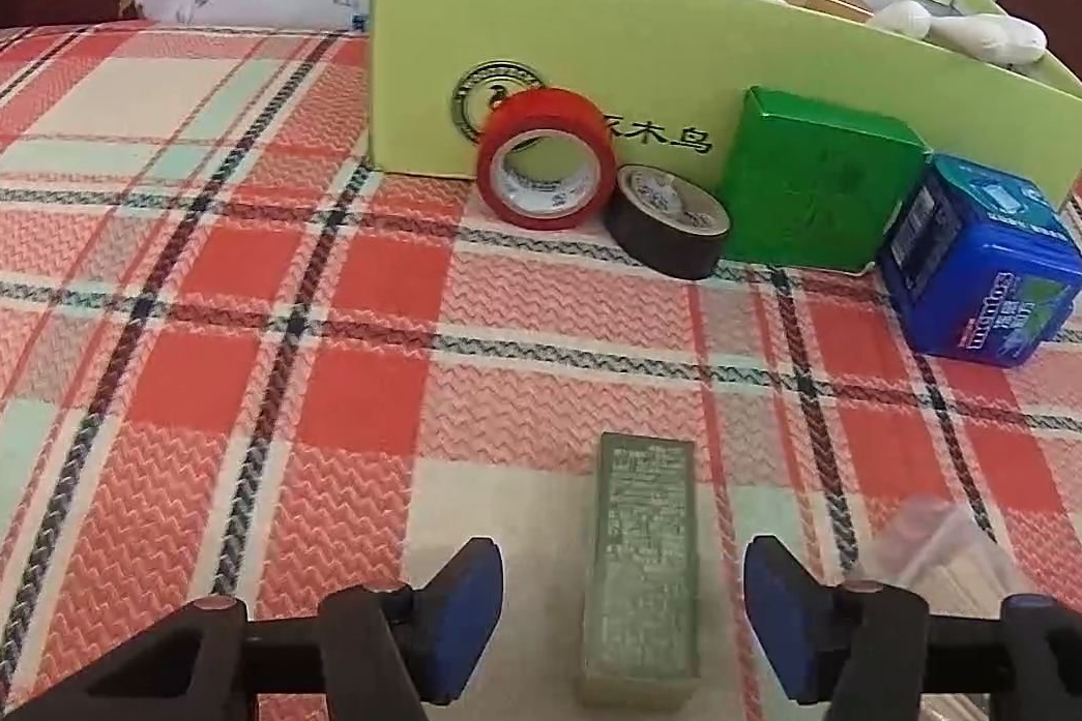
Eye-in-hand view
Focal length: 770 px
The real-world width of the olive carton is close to 22 mm.
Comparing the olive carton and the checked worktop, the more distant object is the checked worktop.
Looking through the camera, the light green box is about 238 mm away.
